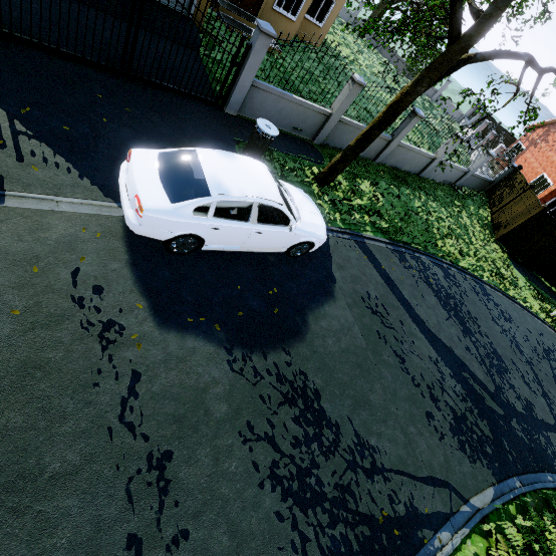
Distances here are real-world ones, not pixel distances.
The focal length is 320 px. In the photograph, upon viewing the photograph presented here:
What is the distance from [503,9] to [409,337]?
7754 millimetres

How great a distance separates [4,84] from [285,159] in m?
6.62

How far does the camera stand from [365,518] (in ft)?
16.8

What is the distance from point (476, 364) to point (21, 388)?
10258mm

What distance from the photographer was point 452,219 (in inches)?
594

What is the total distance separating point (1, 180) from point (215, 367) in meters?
4.43

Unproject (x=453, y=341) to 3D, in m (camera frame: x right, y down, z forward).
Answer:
(5.05, 1.82, 9.24)

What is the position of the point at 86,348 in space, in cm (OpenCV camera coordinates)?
(-255, 94, 438)

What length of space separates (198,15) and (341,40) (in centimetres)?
1942

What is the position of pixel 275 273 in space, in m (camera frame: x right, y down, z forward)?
(-0.05, -0.11, 7.02)

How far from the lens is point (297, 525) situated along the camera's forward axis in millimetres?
4558

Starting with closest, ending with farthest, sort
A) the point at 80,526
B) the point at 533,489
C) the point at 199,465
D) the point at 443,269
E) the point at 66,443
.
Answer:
the point at 80,526 → the point at 66,443 → the point at 199,465 → the point at 533,489 → the point at 443,269

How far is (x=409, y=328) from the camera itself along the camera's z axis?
8485mm

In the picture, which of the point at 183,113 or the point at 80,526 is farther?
the point at 183,113

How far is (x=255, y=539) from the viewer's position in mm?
4216

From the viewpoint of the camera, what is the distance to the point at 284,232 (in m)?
6.56

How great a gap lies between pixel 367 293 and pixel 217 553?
6.11 metres

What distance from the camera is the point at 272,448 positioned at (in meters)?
4.95

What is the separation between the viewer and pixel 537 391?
1021 cm

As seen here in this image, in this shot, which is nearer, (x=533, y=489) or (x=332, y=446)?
(x=332, y=446)

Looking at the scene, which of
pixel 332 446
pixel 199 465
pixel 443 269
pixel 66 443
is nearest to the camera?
pixel 66 443

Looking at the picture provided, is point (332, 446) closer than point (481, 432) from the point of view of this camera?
Yes

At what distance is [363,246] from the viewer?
380 inches
